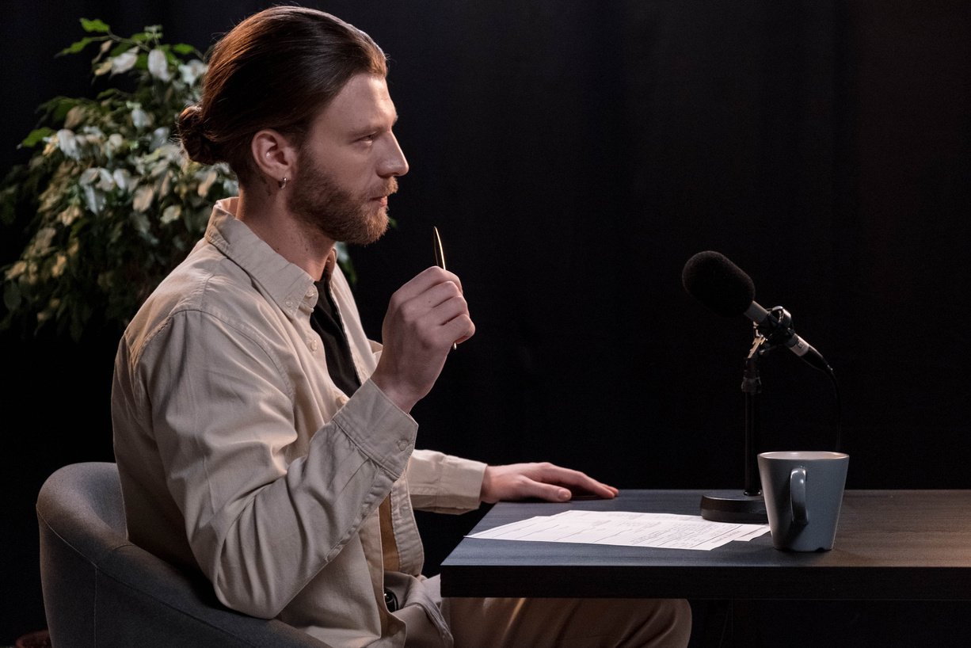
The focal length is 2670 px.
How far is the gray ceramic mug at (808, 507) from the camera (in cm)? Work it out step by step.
Opposite edges: (803, 451), (803, 552)
Physical size across the view ≈ 10.2 cm
Size in the image = 552 - 451 = 101 px
Depth = focal length × physical size / size in the image = 2670 × 10.2 / 101 = 269.6 cm
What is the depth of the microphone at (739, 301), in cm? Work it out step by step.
Opposite edges: (687, 260), (827, 371)
Physical size across the view ≈ 19.5 cm
Size in the image = √((827 - 687)² + (371 - 260)²) = 179 px
Depth = focal length × physical size / size in the image = 2670 × 19.5 / 179 = 290.9 cm
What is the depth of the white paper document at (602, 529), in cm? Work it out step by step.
Opposite edges: (470, 537), (769, 529)
Physical size across the view ≈ 32.1 cm
Size in the image = √((769 - 470)² + (537 - 529)²) = 299 px
Depth = focal length × physical size / size in the image = 2670 × 32.1 / 299 = 286.6 cm
